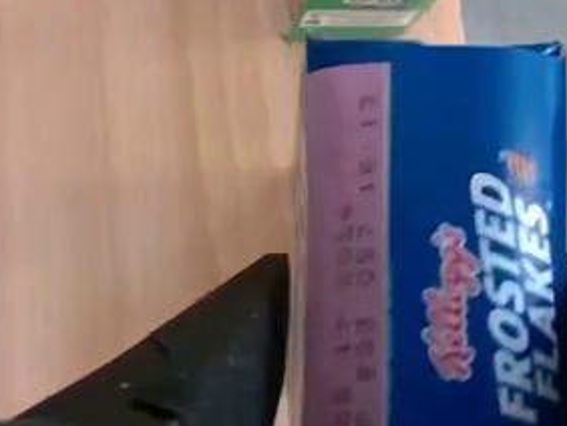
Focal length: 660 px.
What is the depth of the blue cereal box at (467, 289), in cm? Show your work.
Real size ~ 3.4 cm
Edges: (304, 291), (562, 289)
Apparent size = sqrt((562 - 304)**2 + (291 - 289)**2) = 258 px
Depth = focal length * real size / apparent size = 660 * 3.4 / 258 = 8.7 cm
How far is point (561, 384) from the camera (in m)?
0.087
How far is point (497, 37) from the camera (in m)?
1.393
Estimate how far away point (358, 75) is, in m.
0.089
